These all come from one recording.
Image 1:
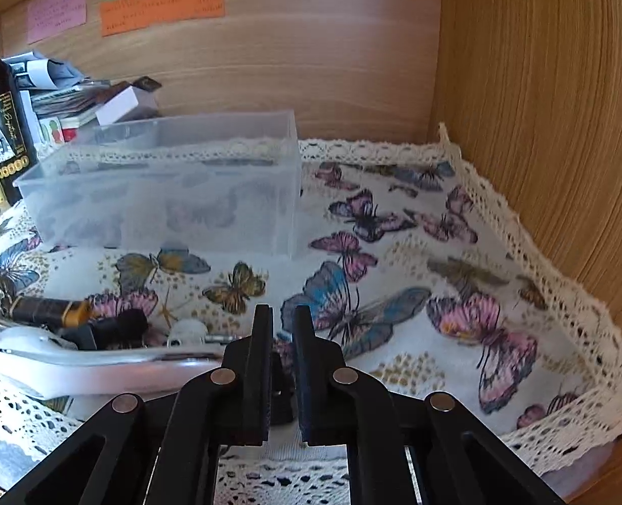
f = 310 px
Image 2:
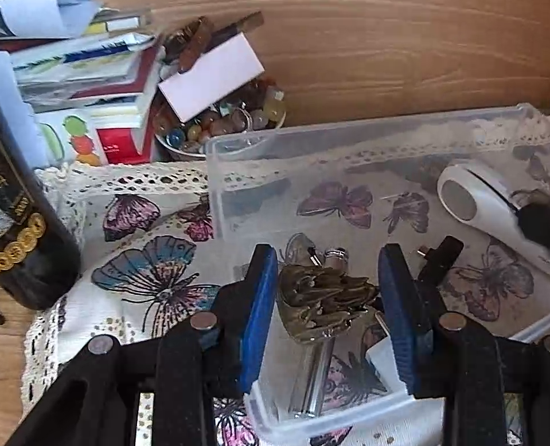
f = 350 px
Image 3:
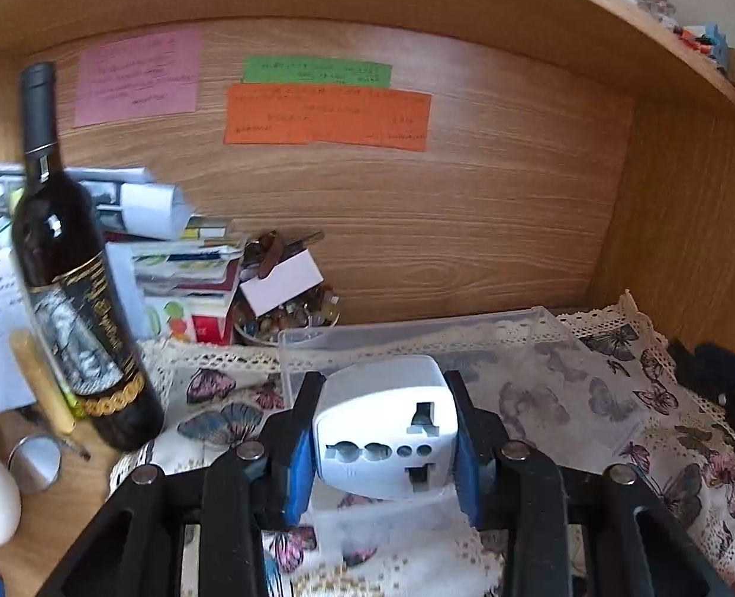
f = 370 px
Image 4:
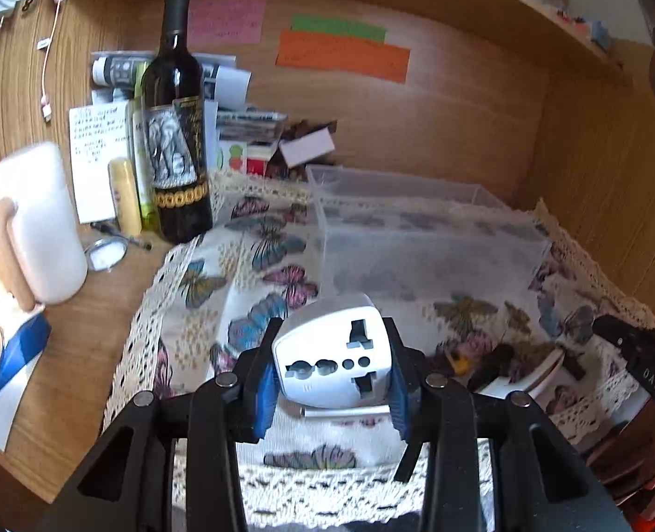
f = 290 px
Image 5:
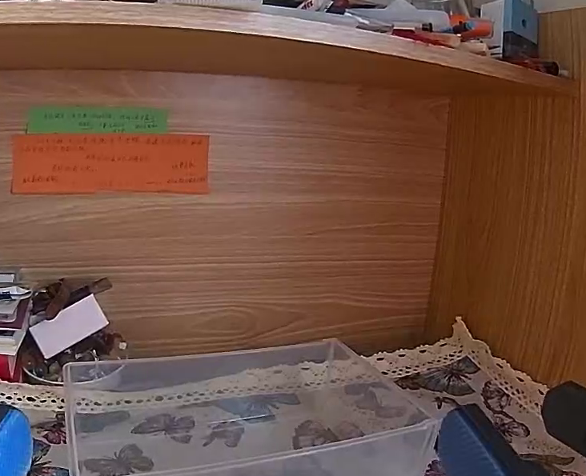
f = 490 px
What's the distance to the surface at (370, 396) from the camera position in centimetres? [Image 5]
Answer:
About 41.0 centimetres.
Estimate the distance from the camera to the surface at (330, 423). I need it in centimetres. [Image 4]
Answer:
Close to 15.7 centimetres.
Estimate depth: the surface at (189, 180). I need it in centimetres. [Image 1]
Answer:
Its depth is about 19.6 centimetres.
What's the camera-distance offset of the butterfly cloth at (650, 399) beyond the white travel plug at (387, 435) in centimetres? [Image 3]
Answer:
I'd say 22.4 centimetres.
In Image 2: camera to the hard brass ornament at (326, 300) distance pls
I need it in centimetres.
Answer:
Close to 18.2 centimetres.
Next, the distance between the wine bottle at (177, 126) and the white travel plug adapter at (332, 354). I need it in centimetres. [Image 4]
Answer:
Just about 25.8 centimetres.
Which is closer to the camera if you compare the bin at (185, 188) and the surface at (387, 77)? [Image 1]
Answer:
The bin at (185, 188), by the look of it.
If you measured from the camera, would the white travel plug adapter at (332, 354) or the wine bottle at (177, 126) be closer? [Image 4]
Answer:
The white travel plug adapter, it seems.
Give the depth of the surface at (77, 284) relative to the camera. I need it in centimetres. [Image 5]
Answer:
I'd say 48.3 centimetres.
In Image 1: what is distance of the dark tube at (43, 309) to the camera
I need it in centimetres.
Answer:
Somewhere near 15.7 centimetres.
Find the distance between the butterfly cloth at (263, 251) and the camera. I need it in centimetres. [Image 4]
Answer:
It's roughly 28.9 centimetres from the lens.
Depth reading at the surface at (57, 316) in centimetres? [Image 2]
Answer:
I'd estimate 19.3 centimetres.
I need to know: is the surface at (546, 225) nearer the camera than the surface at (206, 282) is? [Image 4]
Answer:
No.
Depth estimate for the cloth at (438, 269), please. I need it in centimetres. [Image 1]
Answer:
I'd estimate 21.5 centimetres.
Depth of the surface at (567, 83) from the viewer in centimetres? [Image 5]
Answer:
41.4 centimetres from the camera.
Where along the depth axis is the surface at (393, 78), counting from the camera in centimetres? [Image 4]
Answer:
The surface at (393, 78) sits about 37.6 centimetres away.
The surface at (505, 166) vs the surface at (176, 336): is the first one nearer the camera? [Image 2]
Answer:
No.
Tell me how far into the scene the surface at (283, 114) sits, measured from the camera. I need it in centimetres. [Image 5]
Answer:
Depth: 53.5 centimetres.
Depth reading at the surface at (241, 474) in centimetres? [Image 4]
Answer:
Approximately 11.7 centimetres.
